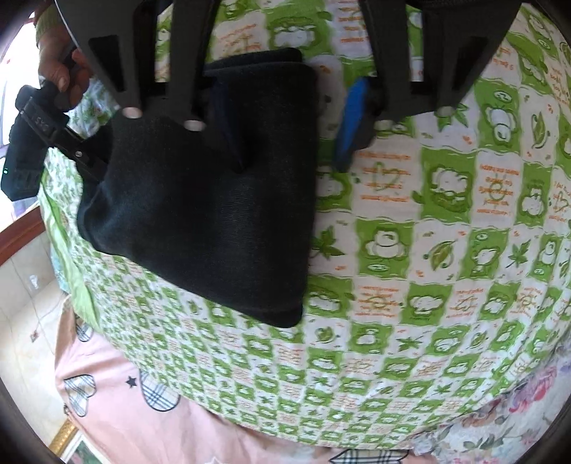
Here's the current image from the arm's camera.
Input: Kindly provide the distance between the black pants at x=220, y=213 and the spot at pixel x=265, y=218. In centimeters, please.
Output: 2.7
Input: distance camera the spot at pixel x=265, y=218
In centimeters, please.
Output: 11.6
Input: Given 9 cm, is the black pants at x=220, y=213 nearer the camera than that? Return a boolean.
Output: False
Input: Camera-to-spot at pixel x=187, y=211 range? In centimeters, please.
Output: 12.3
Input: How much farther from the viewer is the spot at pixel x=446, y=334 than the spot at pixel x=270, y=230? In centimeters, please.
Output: 2.6
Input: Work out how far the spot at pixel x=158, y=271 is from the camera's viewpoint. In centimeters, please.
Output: 14.1
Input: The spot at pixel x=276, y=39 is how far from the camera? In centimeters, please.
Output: 9.7
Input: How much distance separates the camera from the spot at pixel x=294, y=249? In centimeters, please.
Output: 12.5
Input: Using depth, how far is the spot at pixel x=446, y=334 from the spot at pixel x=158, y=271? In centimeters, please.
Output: 24.9
